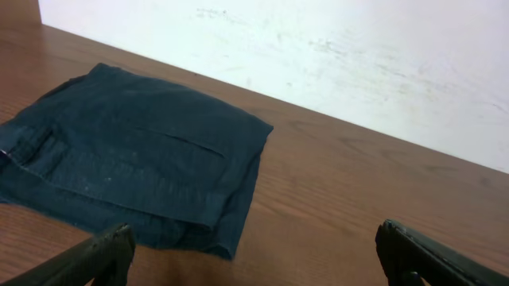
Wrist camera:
- Estimate how much forward motion is left before the fingertips come level with the garment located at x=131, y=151. Roughly is fine. Write numbers in words.
- Seventeen centimetres.
- For the garment, what's the left/right correction for the gripper? Roughly is fine. Write numbers in words.
- Left: thirteen centimetres.
